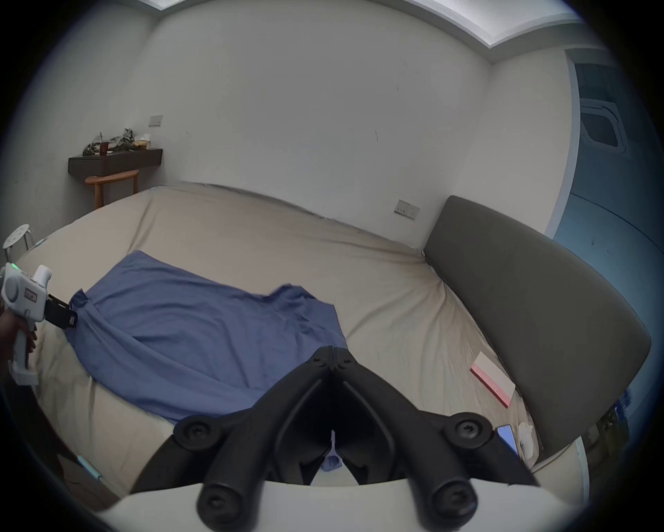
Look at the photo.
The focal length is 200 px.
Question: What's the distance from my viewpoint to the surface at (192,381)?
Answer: Roughly 24.4 centimetres.

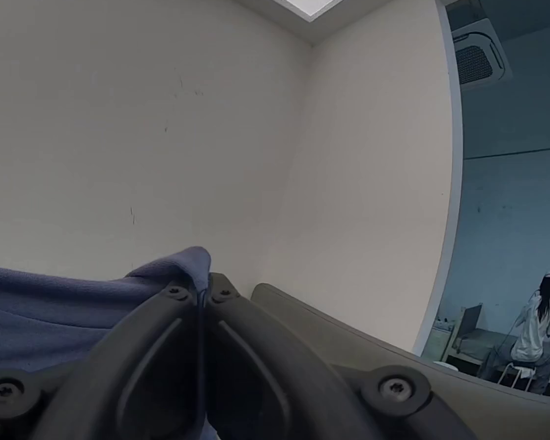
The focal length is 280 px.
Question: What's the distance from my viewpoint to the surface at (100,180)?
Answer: Roughly 92.7 centimetres.

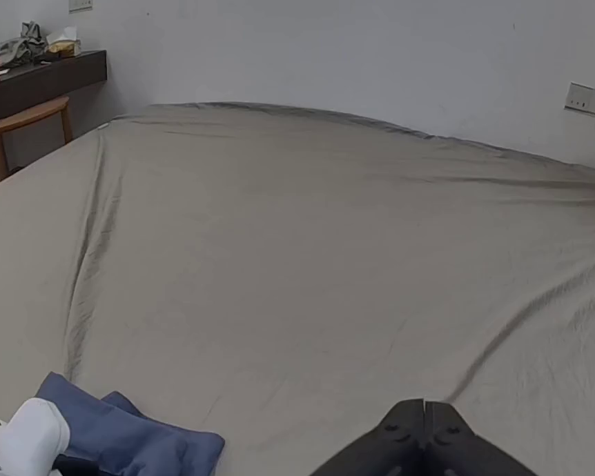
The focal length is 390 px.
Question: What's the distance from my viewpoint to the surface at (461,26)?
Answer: Roughly 111.3 centimetres.

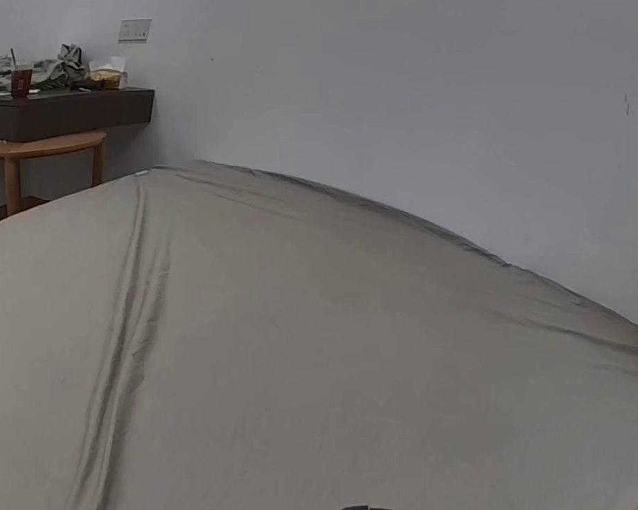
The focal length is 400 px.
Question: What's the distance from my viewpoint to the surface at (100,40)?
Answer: Roughly 150.6 centimetres.

